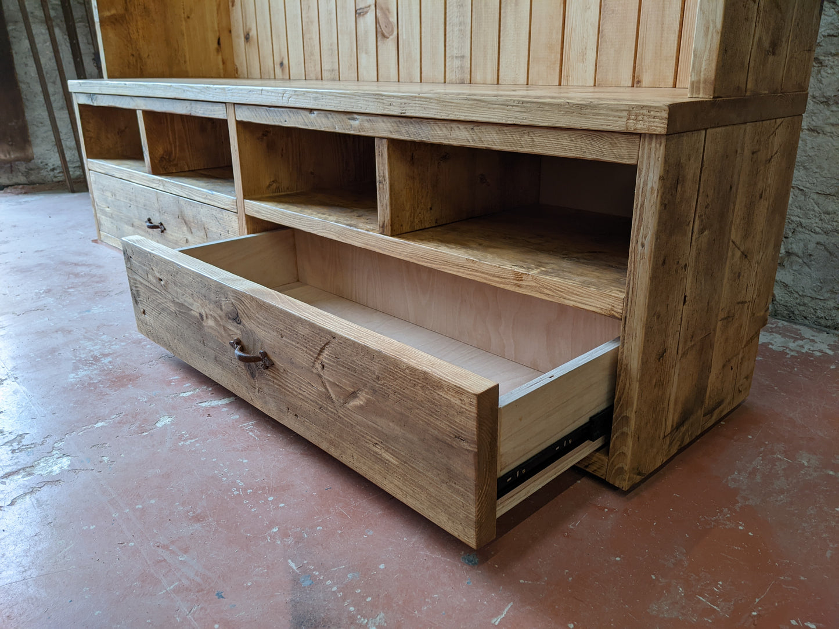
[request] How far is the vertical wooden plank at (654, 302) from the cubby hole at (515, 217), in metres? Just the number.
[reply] 0.50
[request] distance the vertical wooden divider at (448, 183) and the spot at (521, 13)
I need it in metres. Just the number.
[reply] 0.36
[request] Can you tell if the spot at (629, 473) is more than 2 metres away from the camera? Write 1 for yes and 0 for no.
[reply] 0
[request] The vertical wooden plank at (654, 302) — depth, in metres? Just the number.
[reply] 1.26
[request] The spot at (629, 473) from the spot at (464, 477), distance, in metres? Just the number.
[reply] 0.33
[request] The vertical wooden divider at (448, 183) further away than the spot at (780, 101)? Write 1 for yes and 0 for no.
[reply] 1
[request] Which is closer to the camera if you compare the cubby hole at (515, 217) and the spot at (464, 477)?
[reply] spot at (464, 477)
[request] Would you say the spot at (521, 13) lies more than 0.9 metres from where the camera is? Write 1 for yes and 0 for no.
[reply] 1
